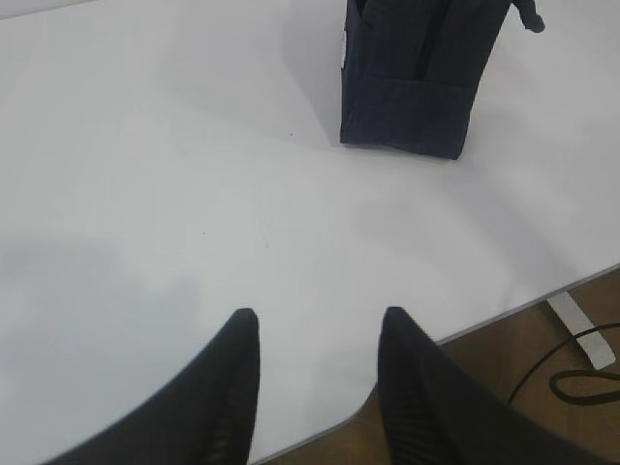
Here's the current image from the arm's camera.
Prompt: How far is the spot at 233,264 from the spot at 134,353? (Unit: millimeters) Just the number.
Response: 107

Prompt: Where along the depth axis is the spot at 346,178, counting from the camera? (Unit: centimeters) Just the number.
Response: 48.4

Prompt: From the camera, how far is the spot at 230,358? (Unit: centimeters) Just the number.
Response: 9.1

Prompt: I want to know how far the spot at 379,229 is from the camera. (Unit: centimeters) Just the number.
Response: 45.1

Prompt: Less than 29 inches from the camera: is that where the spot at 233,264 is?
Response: Yes.

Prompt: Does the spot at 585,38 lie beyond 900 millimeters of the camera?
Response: No.

